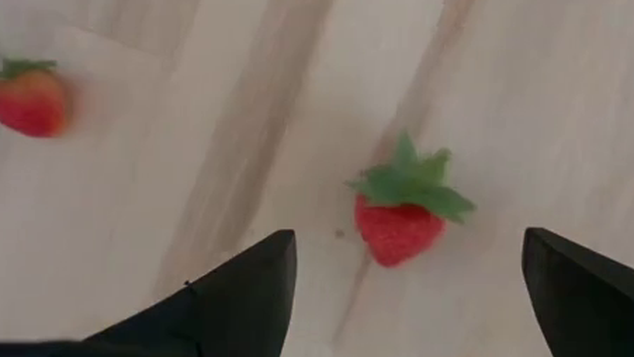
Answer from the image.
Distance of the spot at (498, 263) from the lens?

171 mm.

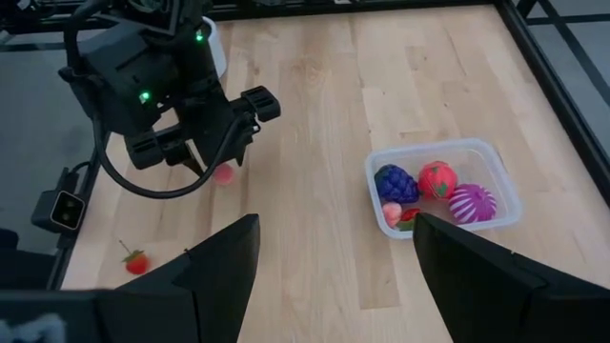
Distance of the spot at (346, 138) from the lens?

482 mm.

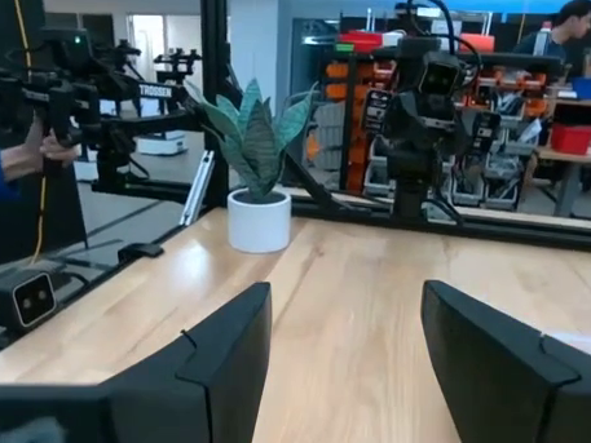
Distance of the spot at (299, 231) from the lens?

709 mm.

